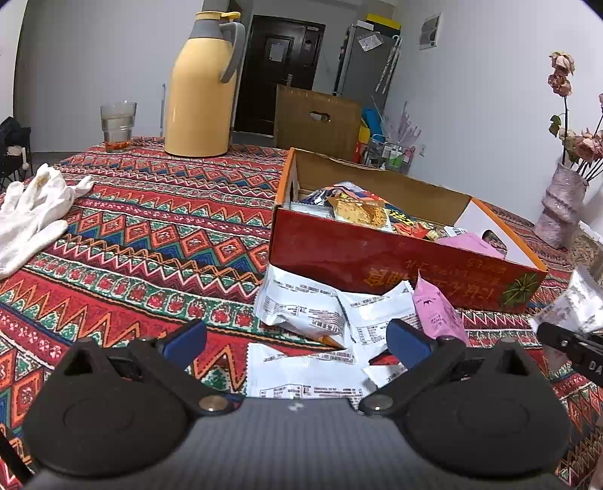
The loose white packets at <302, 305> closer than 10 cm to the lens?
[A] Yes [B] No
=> [B] No
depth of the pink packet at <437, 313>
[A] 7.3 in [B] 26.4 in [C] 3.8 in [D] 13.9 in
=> [A] 7.3 in
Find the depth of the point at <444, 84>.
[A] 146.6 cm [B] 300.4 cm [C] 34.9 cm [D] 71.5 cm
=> [A] 146.6 cm
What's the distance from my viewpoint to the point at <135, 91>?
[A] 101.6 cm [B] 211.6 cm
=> [B] 211.6 cm
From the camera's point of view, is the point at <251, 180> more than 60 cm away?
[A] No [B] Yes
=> [A] No
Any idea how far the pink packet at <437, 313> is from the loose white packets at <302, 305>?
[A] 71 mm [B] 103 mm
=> [B] 103 mm
